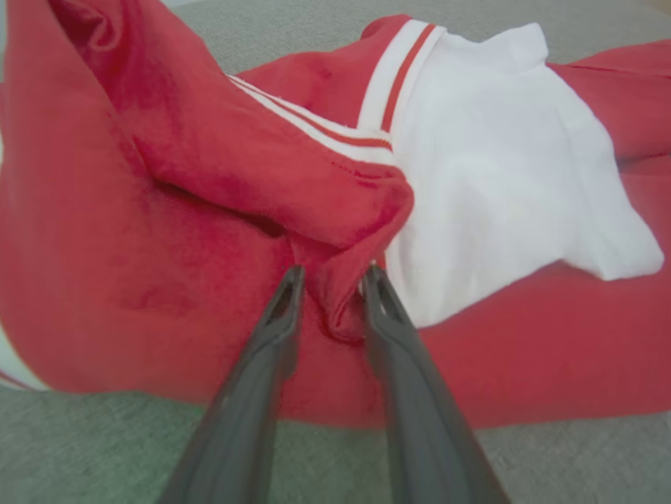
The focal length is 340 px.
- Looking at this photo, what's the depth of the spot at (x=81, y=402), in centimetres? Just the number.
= 9.1
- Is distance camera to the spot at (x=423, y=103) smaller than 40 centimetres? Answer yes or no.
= yes
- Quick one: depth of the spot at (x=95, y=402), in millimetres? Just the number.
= 91
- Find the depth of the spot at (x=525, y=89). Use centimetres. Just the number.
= 16.4
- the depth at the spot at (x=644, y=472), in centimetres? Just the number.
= 10.4
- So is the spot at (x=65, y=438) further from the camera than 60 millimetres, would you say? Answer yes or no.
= yes
